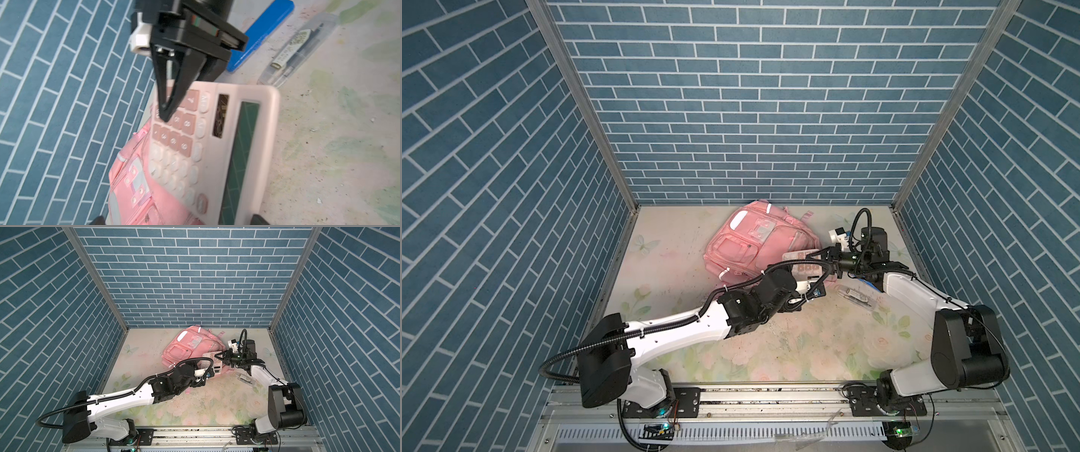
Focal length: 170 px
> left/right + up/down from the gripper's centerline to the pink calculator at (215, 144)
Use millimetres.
31 mm right and 19 mm up, roughly.
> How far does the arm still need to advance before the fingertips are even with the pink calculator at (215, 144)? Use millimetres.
46 mm along the approach axis.
